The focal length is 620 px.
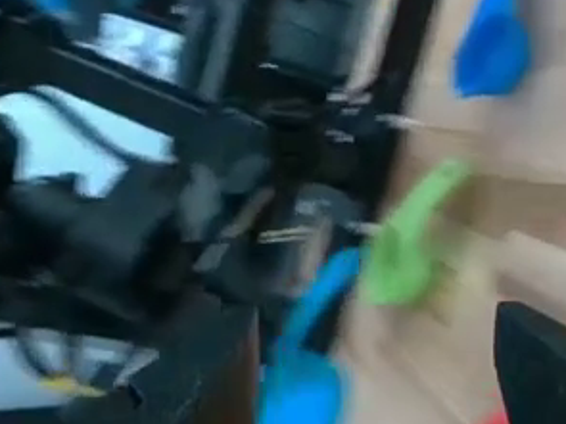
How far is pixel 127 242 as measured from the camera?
319 mm

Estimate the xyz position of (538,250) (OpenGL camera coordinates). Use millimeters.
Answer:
(156, -24, -371)

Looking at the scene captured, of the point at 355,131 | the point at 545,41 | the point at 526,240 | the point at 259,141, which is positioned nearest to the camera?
the point at 526,240

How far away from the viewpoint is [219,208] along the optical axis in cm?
37.9

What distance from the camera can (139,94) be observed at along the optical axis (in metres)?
0.59

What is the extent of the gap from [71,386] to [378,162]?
1.247ft

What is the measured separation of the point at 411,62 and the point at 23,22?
1.183 feet

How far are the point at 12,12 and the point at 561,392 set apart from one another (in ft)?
2.00

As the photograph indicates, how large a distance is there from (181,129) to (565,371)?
53.2 centimetres

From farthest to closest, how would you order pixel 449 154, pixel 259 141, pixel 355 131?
pixel 355 131
pixel 259 141
pixel 449 154

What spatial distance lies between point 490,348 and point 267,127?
0.911ft

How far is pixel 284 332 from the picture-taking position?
331 mm

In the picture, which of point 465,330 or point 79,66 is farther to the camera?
point 79,66

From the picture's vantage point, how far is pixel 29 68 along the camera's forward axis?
585 mm

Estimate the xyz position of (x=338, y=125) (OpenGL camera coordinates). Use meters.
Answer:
(0.058, 0.088, -0.636)

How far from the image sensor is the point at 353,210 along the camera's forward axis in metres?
0.63

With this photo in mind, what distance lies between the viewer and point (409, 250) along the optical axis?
1.549 feet

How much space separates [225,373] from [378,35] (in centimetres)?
67.5

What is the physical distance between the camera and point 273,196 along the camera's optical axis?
1.351 ft

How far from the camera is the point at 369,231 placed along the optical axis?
1.977ft

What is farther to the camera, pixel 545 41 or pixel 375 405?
pixel 375 405

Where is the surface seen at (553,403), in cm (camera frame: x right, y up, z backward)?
(3.6, -2.6, -8.0)

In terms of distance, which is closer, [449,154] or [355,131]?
[449,154]
